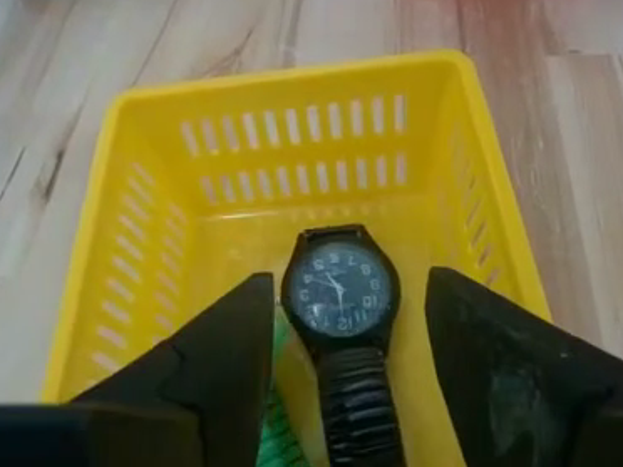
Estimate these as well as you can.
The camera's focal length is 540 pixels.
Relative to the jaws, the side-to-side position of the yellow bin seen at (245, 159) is 32 mm left.
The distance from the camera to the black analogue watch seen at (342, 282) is 167 mm.
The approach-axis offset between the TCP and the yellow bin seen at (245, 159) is 87 mm.
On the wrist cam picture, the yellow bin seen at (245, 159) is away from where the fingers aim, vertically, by 4 mm up.
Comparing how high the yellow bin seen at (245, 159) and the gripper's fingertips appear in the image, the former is higher.
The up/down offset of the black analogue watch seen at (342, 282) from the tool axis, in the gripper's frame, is 25 mm down.
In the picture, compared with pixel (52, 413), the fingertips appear higher.
